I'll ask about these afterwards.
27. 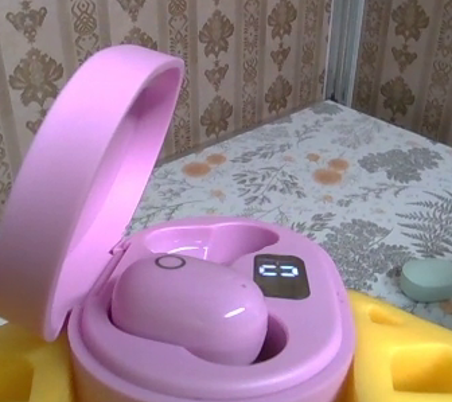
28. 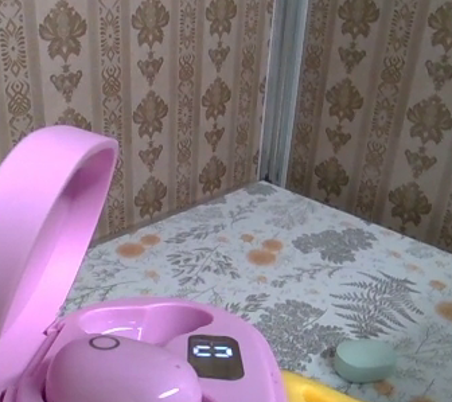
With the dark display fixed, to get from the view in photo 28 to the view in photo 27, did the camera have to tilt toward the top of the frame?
no
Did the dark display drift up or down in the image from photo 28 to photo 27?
up
